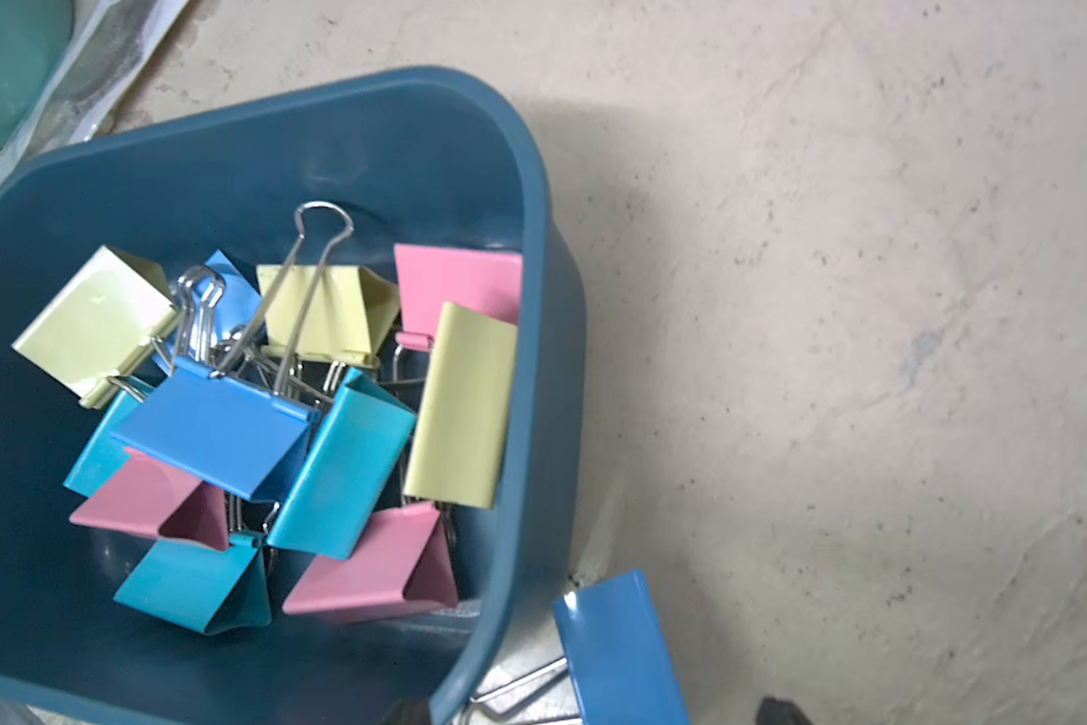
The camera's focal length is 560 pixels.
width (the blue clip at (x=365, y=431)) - 1 in
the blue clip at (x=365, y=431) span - 2 in
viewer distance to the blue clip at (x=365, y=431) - 7 in
